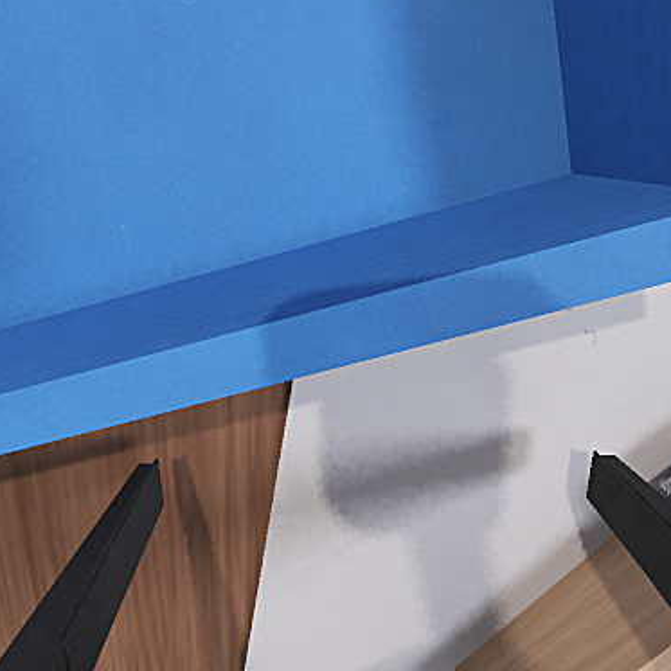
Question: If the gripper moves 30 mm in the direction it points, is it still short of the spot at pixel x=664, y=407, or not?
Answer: No

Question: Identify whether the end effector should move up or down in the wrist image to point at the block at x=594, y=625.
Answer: Down

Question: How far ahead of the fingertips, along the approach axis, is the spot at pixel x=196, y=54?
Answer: About 7 mm

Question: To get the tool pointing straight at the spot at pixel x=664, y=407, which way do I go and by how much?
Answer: Right by 63 mm, up by 8 mm

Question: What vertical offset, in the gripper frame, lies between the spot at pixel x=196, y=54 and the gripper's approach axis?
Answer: Up by 76 mm

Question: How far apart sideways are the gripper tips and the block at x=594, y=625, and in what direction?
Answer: Right by 49 mm

